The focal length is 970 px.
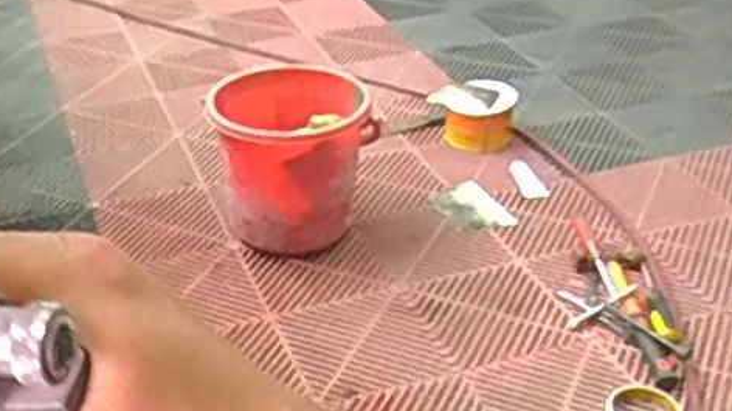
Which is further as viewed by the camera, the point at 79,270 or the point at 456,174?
the point at 456,174

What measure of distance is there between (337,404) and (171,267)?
1.271ft

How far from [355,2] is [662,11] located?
0.766 metres

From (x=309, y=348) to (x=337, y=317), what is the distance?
78 millimetres

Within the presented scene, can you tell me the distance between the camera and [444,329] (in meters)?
1.370

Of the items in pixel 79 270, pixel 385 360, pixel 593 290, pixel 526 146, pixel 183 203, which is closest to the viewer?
pixel 79 270

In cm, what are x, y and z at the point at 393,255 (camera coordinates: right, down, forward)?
(4.1, 8.0, 156.0)

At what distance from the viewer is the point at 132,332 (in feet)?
0.601

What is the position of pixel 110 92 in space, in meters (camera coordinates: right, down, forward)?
(-0.577, -0.256, 2.157)

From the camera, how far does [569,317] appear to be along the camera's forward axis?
1389 mm

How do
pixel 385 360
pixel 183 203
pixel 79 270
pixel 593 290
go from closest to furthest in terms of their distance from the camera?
1. pixel 79 270
2. pixel 385 360
3. pixel 593 290
4. pixel 183 203

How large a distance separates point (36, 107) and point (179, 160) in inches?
20.79

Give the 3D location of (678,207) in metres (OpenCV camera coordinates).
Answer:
(0.523, 0.005, 1.709)

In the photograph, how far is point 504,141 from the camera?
1841 mm

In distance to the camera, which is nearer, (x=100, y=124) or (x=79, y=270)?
(x=79, y=270)

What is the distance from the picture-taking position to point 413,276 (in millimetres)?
1496

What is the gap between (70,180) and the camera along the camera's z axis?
179.0 cm

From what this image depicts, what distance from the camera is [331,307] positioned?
1.409 meters

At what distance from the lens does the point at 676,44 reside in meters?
2.310

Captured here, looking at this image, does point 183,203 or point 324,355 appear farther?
point 183,203

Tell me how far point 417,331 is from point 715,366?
387 millimetres

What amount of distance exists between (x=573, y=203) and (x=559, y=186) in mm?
67

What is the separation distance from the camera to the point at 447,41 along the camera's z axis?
2461 millimetres
